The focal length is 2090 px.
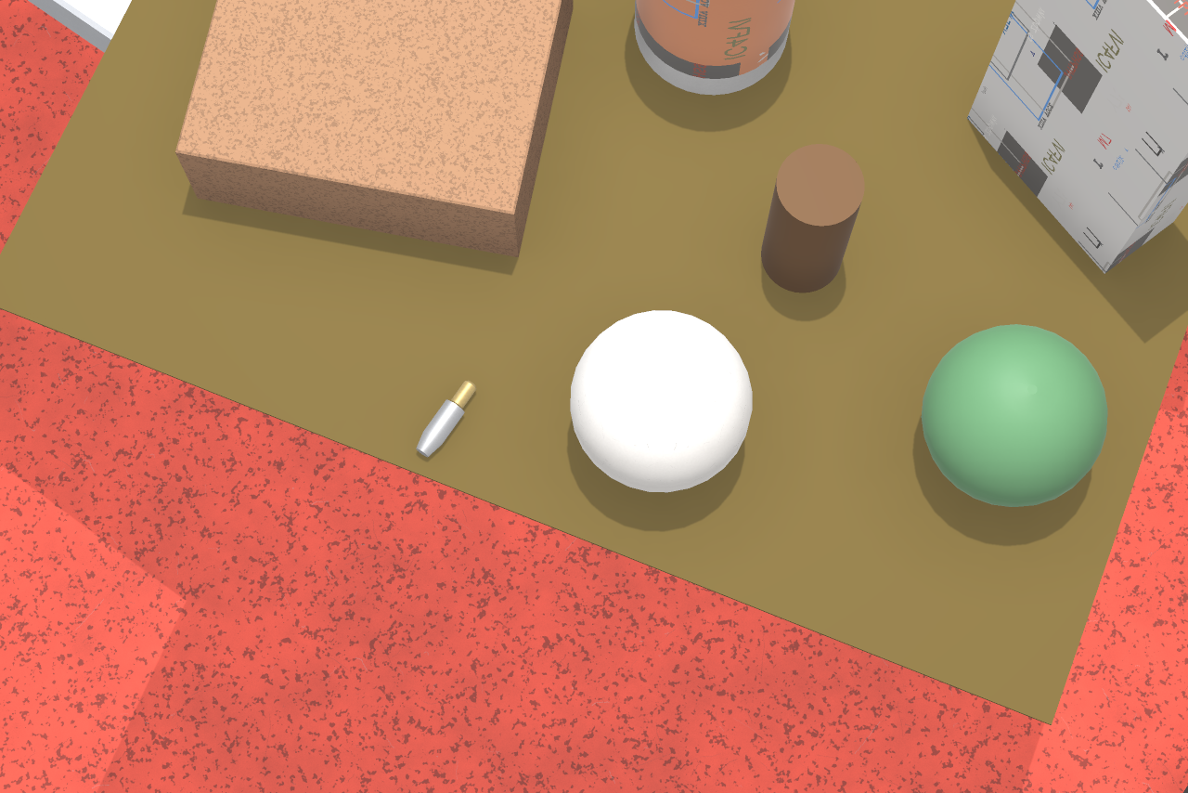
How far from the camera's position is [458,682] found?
156.5cm

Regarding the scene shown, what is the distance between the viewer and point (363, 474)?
1.612 metres

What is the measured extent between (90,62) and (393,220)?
99.0cm

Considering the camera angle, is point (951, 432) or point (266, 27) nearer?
point (951, 432)

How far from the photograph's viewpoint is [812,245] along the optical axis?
762mm

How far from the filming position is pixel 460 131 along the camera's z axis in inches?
30.71

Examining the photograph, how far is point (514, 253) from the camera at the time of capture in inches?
31.96

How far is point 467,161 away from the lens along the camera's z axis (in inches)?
30.57

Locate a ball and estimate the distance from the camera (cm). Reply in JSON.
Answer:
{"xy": [661, 401], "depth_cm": 73.1}

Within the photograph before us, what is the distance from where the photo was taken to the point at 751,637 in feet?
5.168

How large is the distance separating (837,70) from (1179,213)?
14.5cm

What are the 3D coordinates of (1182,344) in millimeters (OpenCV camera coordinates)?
(463, -41, 1642)

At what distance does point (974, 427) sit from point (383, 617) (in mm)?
907

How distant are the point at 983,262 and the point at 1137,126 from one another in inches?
4.37

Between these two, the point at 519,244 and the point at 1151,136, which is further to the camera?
the point at 519,244

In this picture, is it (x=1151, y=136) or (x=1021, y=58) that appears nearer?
(x=1151, y=136)

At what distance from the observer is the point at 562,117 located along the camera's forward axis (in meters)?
0.833

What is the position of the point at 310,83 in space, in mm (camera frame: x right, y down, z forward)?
(-107, -118, 786)
